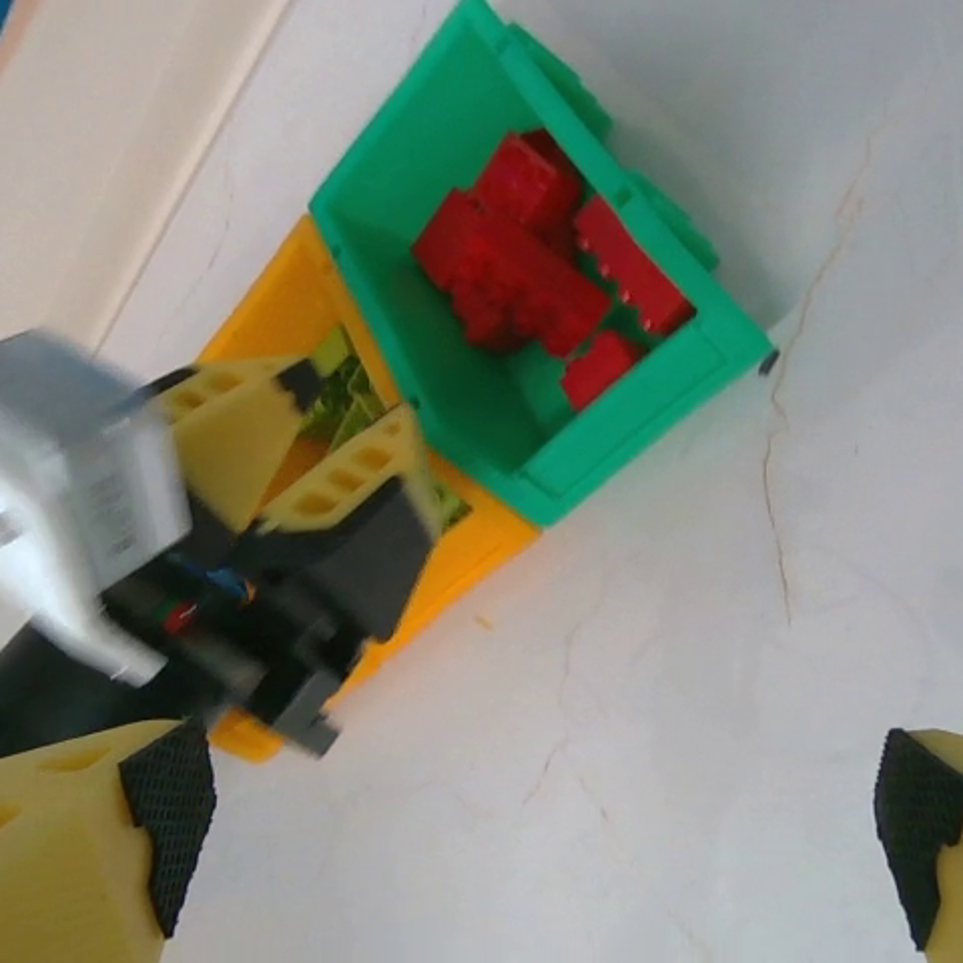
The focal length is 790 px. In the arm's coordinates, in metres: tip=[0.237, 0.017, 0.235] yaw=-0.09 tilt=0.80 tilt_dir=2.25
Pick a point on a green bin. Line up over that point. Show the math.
Green bin: at (422, 342)
Where the gripper would land: (915, 617)
Error right in the picture ≈ -0.182 m
Error up in the picture ≈ 0.112 m
Picture right, in the arm's axes = (cos(yaw), sin(yaw)) = (cos(-0.09), sin(-0.09)) = (0.996, -0.090)
Picture up, in the arm's axes = (-sin(yaw), cos(yaw)) = (0.090, 0.996)
Move = error right · picture right + error up · picture up = -0.182 · (0.996, -0.090) + 0.112 · (0.090, 0.996) = (-0.171, 0.128) m
New position = tip + move = (0.237, 0.017) + (-0.171, 0.128) = (0.066, 0.145) m
Length of the move = √((-0.171)² + 0.128²) = 0.214 m
Lined up before moving (within 0.02 m)? 0.214 ≥ 0.02, so no
